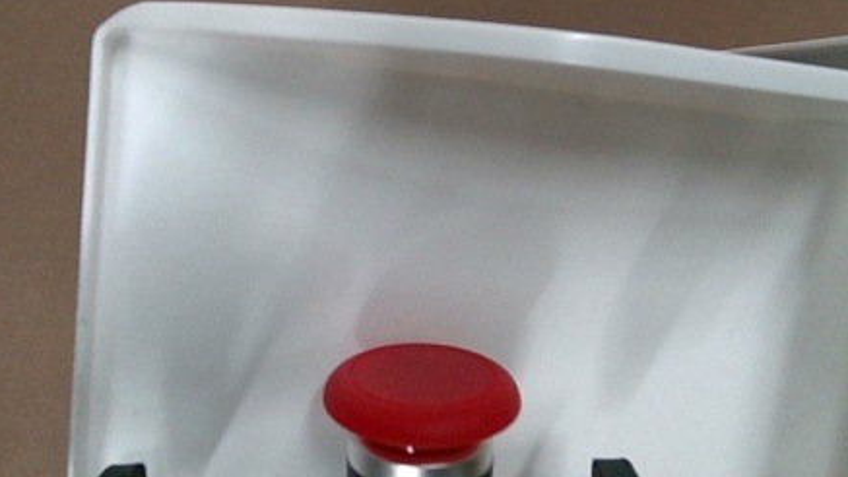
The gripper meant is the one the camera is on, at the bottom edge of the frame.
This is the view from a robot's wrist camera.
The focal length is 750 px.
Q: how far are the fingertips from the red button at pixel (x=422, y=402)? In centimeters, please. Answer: The red button at pixel (x=422, y=402) is 3 cm away.
